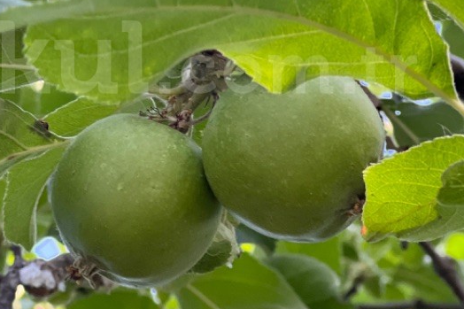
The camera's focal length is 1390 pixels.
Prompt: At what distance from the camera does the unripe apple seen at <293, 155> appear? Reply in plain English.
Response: That's 30.7 cm.

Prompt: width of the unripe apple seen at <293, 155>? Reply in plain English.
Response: 4.0 cm, roughly.

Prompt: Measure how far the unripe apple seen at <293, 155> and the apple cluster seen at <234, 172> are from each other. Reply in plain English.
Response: Approximately 1.4 cm.

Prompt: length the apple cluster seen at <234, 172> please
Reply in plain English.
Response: It measures roughly 7.7 cm.

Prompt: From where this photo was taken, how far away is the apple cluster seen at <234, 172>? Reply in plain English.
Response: Maybe 31.1 cm.

